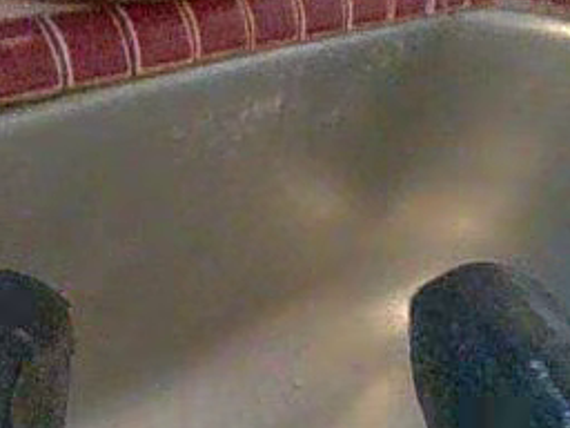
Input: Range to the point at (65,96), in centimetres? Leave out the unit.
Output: 19.7
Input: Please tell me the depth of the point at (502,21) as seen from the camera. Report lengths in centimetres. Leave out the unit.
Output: 30.2
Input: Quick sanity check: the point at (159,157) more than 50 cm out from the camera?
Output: no
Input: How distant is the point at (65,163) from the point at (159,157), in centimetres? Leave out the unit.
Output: 3.0
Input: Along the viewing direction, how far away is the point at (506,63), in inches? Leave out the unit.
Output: 12.1
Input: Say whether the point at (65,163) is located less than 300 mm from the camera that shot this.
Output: yes
